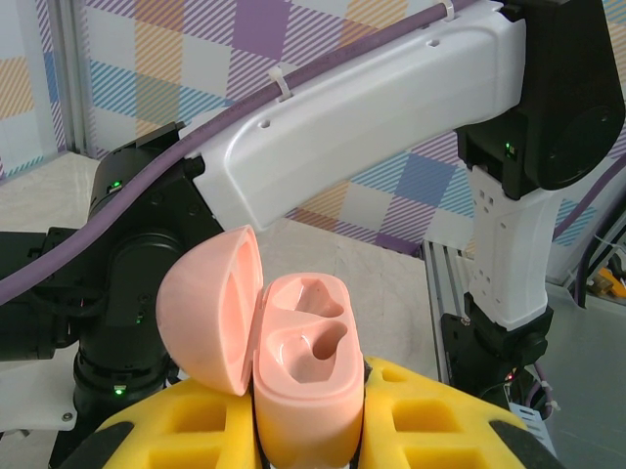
Q: how much behind the open charging case at pixel (x=303, y=362) is the spot at (x=544, y=302)
Measure in mm.
A: 315 millimeters.
Q: In this picture, how far from the camera is the spot at (x=593, y=53) in mm?
A: 193 millimeters.
Q: Which of these is closer to the viewer: the spot at (x=349, y=255) or the spot at (x=366, y=127)?
A: The spot at (x=366, y=127).
Q: is the spot at (x=610, y=422) behind the spot at (x=62, y=114) depth-wise
Write 1 for yes and 0 for no.
A: 0
Q: How far away from the viewer does the spot at (x=384, y=172) sit in mm?
A: 719 millimeters.
